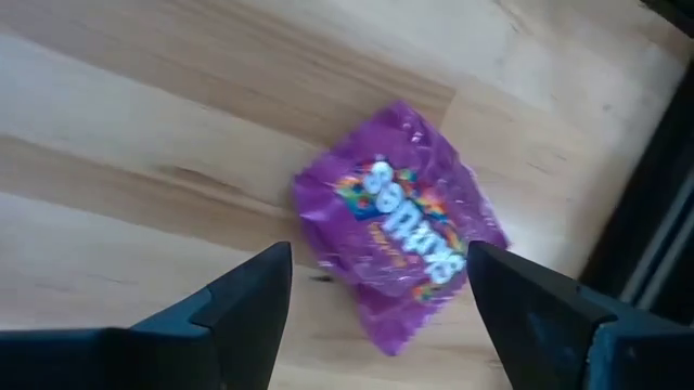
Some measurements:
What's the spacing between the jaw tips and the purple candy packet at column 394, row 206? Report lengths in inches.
1.0 in
